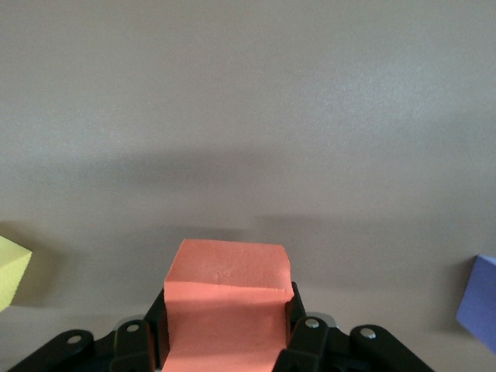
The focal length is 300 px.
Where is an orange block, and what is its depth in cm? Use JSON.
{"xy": [228, 291], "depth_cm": 12.7}
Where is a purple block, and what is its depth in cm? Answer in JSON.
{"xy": [476, 315], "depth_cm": 23.3}
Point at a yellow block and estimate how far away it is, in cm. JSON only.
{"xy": [14, 256], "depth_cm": 25.0}
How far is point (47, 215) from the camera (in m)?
0.26
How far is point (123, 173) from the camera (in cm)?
25.0
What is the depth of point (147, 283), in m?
0.27
